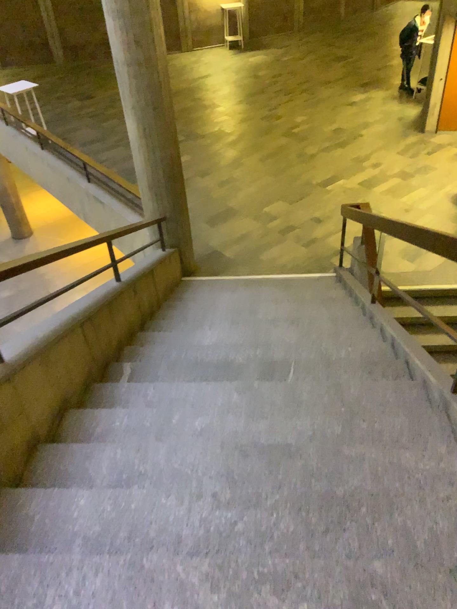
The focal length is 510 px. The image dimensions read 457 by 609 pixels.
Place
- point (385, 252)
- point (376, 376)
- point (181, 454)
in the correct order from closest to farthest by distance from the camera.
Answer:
point (181, 454) → point (376, 376) → point (385, 252)

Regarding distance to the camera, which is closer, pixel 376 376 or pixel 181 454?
pixel 181 454

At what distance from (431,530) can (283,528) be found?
1.67 ft

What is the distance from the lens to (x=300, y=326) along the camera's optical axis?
4164 mm

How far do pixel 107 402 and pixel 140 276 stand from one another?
1.76 metres

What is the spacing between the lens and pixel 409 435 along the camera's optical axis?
2.37 m

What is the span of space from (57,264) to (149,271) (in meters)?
1.75

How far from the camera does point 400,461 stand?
85.5 inches

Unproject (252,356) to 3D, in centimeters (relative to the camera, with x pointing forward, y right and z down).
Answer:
(350, 17, 41)

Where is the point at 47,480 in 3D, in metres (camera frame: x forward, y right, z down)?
(2.13, -0.76, 0.77)

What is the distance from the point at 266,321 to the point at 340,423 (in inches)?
74.9

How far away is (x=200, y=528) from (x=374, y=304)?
117 inches

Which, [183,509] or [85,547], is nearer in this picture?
[85,547]

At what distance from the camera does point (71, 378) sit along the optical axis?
2.79 metres

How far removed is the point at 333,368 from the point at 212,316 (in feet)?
5.24

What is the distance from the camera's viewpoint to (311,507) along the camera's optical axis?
1875 mm

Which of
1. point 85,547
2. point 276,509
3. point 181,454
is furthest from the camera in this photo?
point 181,454

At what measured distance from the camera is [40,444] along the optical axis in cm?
239

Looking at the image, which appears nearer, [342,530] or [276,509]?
[342,530]

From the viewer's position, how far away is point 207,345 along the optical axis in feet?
12.5

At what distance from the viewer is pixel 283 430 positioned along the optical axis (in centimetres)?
243

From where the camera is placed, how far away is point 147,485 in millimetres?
2053

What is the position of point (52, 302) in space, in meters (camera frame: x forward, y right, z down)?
(2.96, -1.02, 0.02)
